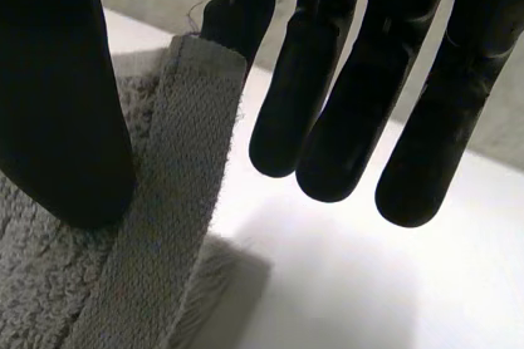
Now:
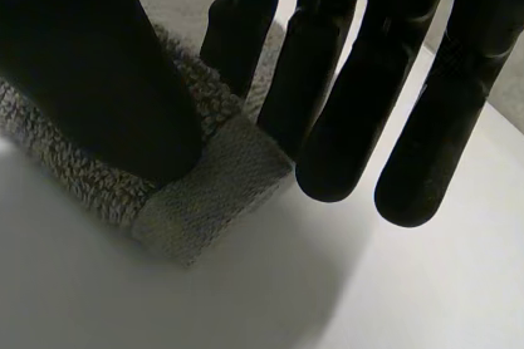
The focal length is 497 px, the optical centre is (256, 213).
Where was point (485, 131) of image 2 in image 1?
[469, 187]
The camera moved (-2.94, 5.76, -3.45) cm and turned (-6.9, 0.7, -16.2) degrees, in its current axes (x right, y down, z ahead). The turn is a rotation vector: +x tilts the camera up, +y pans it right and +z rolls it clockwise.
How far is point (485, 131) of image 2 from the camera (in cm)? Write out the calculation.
In image 1: (469, 187)
Lens distortion: small
Corrected for the turn = (469, 187) rotated by (6.9, -0.7, 16.2) degrees = (470, 188)
Parallax in y = 188 - 131 = 57 px
Pixels from centre = 188 - 213 = -25 px
Depth = (focal length × move down - pixels from centre × move ahead) / parallax = (497 × 5.76 - (-25) × (-3.45)) / 57 = (2862.72 - 86.25) / 57 = 2776.47 / 57 = 48.7 cm
